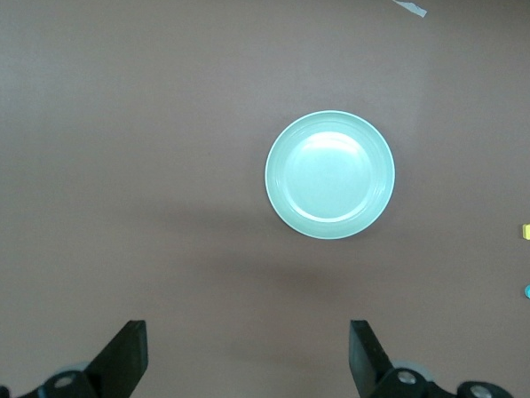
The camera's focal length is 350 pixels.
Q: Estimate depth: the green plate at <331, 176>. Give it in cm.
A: 54.7 cm.
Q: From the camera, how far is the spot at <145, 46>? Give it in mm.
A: 555 mm.
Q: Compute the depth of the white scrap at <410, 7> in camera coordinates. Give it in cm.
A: 50.9 cm.
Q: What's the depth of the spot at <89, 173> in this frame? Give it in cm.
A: 59.3 cm.
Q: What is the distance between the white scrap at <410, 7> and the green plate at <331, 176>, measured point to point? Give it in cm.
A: 28.0 cm.
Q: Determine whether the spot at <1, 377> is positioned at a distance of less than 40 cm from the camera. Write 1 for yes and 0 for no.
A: 0
